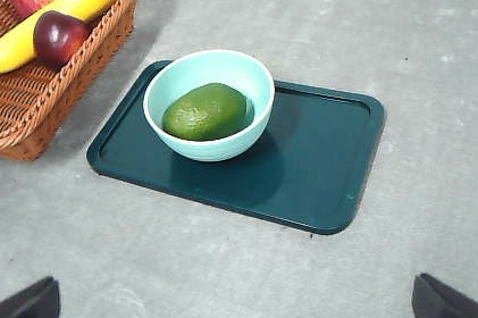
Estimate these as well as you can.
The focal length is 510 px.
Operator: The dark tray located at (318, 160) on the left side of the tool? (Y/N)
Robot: N
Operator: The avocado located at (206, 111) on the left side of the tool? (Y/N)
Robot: Y
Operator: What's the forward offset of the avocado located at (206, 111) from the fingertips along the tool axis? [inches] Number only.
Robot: 13.5
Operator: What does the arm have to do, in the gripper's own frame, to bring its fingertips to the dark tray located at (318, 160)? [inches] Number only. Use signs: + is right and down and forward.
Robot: (3.0, 3.6, 13.4)
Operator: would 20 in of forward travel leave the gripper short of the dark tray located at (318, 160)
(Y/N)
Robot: N
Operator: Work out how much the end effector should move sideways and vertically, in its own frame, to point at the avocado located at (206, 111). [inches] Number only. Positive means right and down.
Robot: (-1.1, 1.8)
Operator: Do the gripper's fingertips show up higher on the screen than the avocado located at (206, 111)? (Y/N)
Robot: N
